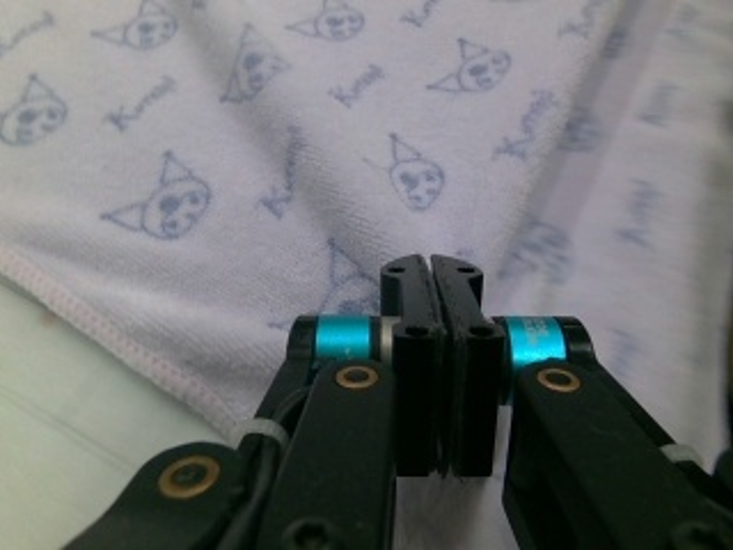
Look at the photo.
[request] How far off is point (14, 395) from point (418, 271) in inches?
[reply] 3.8
[request] Tell me how far into the scene point (85, 287) sits, measured from the camera. (Unit: inches)
[reply] 4.3
[request] So how far away from us is point (188, 67) in this picture in inches?
[reply] 6.7
[request] Of point (14, 395) and point (507, 46), which has the smaller depth?
[reply] point (14, 395)
